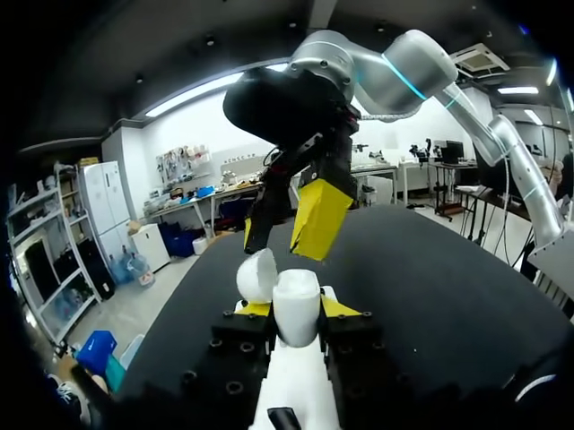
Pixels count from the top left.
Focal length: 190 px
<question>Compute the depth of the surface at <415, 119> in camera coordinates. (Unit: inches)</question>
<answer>103.3 in</answer>
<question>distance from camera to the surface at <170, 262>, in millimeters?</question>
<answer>2307 mm</answer>
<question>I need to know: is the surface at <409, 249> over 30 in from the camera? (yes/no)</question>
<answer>no</answer>
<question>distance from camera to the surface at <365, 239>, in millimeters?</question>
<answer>435 mm</answer>
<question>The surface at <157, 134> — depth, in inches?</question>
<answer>99.9 in</answer>
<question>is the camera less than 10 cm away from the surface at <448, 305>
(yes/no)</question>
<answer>no</answer>
